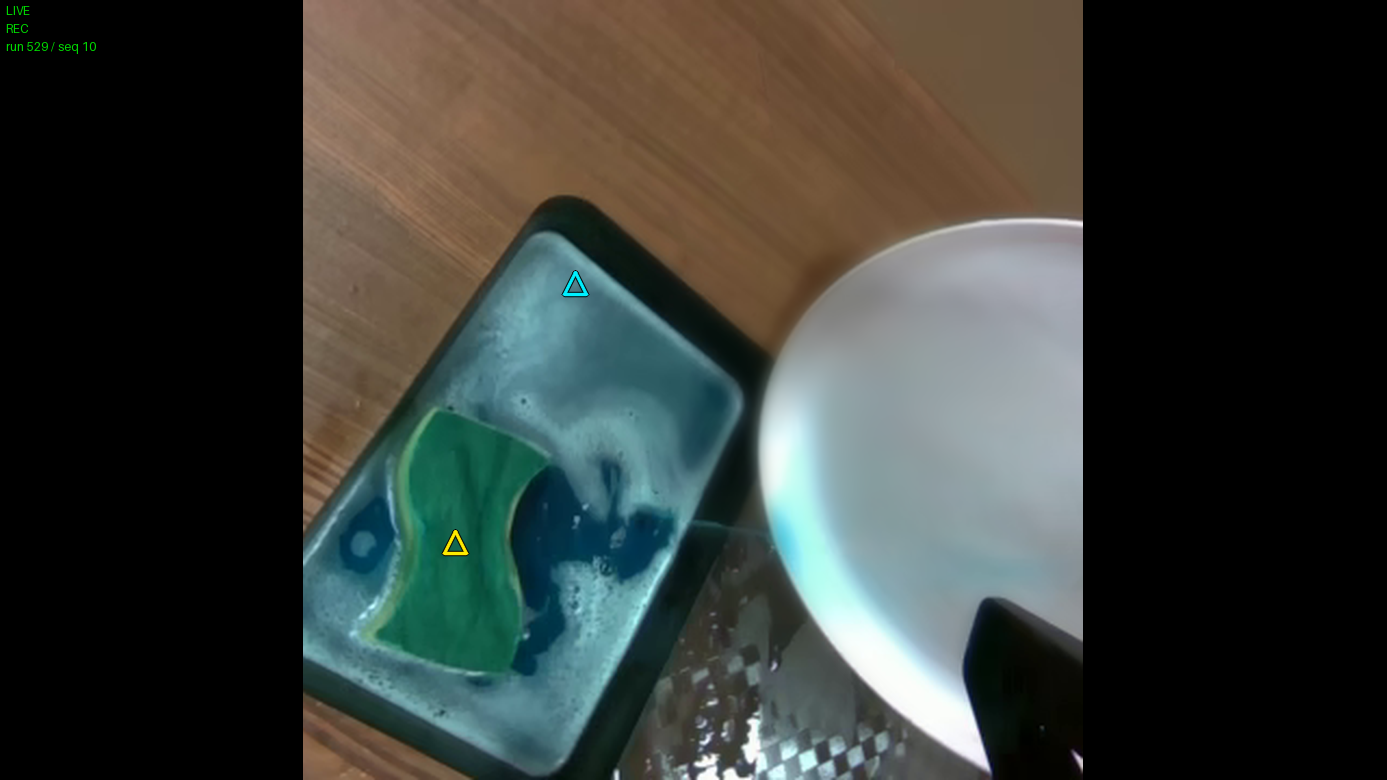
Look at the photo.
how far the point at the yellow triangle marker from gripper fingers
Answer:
27.3 cm
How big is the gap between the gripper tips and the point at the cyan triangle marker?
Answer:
32.7 cm
